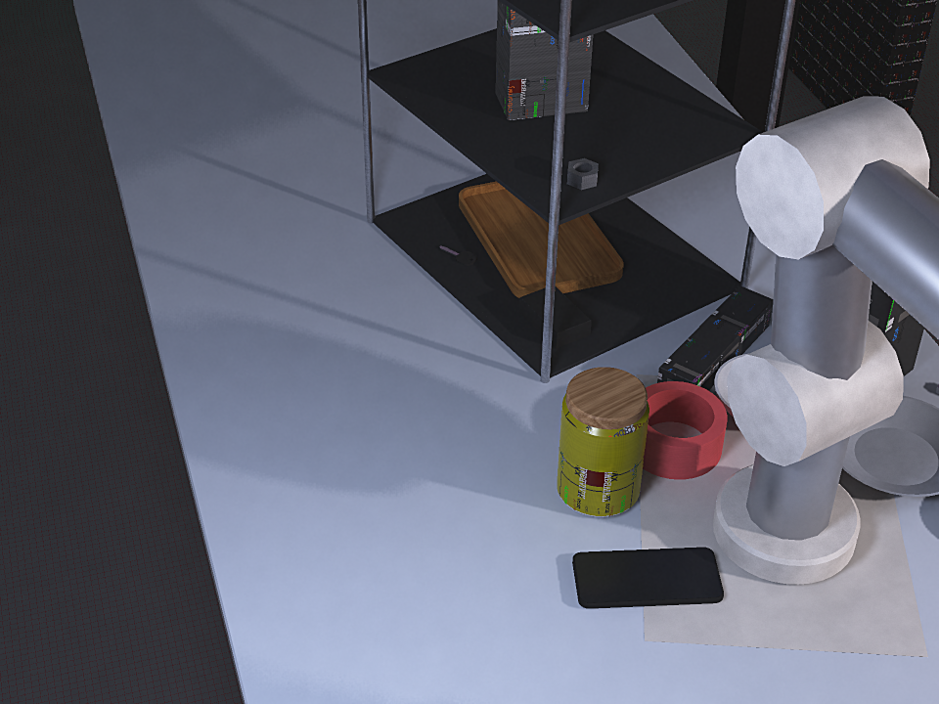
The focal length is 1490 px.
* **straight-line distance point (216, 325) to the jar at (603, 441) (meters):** 0.5
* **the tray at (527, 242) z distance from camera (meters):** 1.9
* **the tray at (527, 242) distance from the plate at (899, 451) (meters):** 0.5
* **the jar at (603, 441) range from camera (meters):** 1.5
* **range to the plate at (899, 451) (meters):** 1.6
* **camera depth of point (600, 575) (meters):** 1.5
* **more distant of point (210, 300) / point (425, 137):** point (425, 137)
